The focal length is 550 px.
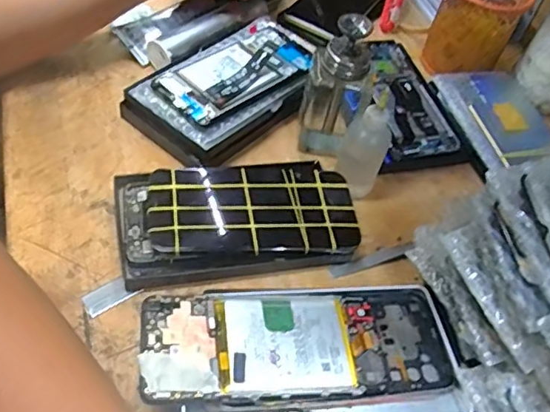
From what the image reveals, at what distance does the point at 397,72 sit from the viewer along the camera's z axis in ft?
1.84

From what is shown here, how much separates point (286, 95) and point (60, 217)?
0.23 meters

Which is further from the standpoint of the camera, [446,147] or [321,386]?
[446,147]

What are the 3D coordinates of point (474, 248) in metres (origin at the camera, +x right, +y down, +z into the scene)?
(0.126, 0.027, 0.350)

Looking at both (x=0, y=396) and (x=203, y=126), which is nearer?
(x=0, y=396)

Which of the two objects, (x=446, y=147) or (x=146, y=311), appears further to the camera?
(x=446, y=147)

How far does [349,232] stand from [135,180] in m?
0.17

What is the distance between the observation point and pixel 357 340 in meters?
0.37

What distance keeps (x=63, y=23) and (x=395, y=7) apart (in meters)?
0.37

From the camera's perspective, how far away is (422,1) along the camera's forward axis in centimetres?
68.6

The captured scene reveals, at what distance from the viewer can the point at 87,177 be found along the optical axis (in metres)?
0.45

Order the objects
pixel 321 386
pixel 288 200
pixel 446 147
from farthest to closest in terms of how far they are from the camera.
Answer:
1. pixel 446 147
2. pixel 288 200
3. pixel 321 386

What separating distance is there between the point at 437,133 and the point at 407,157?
46mm

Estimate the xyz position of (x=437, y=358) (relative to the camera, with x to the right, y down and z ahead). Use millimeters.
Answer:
(111, 104, 376)

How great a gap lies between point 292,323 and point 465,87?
0.33 m

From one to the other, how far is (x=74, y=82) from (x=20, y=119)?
0.06 meters

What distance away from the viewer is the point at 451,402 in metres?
0.36

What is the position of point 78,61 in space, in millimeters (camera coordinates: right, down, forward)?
(-188, -139, 533)

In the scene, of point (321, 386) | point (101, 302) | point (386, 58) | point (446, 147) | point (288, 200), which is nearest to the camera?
point (321, 386)

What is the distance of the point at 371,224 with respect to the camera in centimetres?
46.3

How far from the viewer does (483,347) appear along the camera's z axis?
34.6 cm

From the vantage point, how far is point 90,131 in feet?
1.58

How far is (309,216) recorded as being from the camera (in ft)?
1.41
